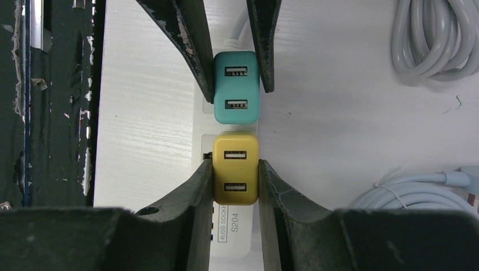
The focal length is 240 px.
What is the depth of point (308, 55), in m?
0.20
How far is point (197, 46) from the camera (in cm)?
10.9
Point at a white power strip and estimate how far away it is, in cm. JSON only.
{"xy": [231, 228], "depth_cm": 18.7}
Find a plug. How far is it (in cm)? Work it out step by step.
Location: (236, 80)
Edge pixels: (236, 51), (236, 123)
Apparent size = 123 - 51 = 72 px
Real size ≈ 3.9 cm
Depth = focal length * real size / apparent size = 240 * 3.9 / 72 = 13.0 cm
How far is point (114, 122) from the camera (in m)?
0.22
